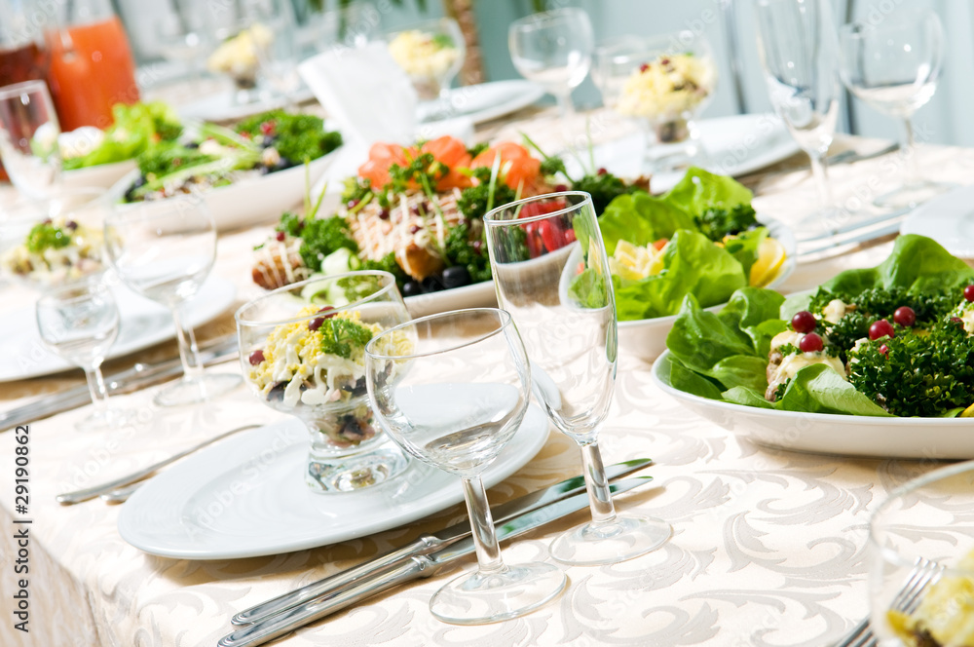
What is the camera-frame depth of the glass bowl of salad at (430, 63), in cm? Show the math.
Edges: (415, 25), (436, 98)
Actual size across the line of sight ~ 17.4 cm
Apparent size = sqrt((436 - 415)**2 + (98 - 25)**2) = 76 px
Focal length ~ 960 px
Distance from the camera = focal length * actual size / apparent size = 960 * 17.4 / 76 = 219.8 cm
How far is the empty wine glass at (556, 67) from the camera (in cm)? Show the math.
Edges: (564, 8), (564, 116)
Actual size across the line of sight ~ 21.2 cm
Apparent size = 116 - 8 = 108 px
Distance from the camera = focal length * actual size / apparent size = 960 * 21.2 / 108 = 188.4 cm
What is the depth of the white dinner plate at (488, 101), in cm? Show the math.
Edges: (416, 113), (545, 92)
Actual size across the line of sight ~ 32.4 cm
Apparent size = sqrt((545 - 416)**2 + (113 - 92)**2) = 131 px
Distance from the camera = focal length * actual size / apparent size = 960 * 32.4 / 131 = 237.4 cm
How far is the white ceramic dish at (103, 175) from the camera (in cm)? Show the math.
Edges: (62, 179), (136, 167)
Actual size across the line of sight ~ 19.3 cm
Apparent size = sqrt((136 - 62)**2 + (179 - 167)**2) = 75 px
Distance from the camera = focal length * actual size / apparent size = 960 * 19.3 / 75 = 247.0 cm
